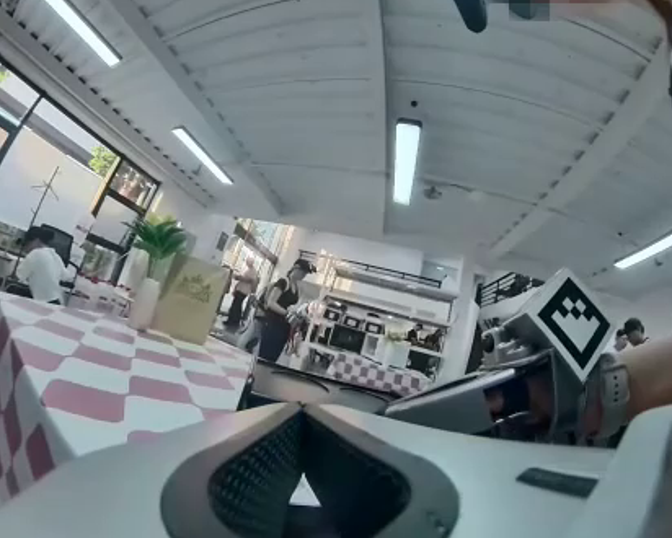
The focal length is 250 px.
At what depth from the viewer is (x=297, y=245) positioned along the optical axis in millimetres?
4501

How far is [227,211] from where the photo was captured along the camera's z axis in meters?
4.337

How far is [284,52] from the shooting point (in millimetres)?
1694

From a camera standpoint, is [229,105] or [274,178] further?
[274,178]

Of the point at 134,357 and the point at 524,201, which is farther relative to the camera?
the point at 524,201

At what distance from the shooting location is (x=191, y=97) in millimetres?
2107

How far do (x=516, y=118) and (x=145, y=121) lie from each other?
463.9cm

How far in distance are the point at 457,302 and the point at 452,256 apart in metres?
0.788

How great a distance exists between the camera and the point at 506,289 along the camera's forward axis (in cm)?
738.2

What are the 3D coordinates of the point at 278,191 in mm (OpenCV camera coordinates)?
(-1006, -1383, 4173)

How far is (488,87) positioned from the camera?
157.6 cm

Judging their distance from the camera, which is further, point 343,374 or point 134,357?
point 343,374

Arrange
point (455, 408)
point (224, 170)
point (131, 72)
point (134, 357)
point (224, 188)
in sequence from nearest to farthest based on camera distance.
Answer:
1. point (455, 408)
2. point (134, 357)
3. point (131, 72)
4. point (224, 170)
5. point (224, 188)

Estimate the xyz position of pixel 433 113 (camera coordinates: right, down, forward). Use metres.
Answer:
(0.910, -1.417, 2.004)

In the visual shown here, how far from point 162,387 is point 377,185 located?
340.2 centimetres

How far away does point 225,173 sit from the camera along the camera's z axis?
330.2cm

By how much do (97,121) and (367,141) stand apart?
4.033 meters

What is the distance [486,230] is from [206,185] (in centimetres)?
497.9

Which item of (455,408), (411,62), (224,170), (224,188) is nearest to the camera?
(455,408)

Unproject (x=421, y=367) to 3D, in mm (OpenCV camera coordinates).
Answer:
(1399, 1573, 3739)

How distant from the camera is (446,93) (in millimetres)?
1772

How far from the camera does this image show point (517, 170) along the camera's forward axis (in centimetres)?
227.9

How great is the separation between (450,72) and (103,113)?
446.3 cm
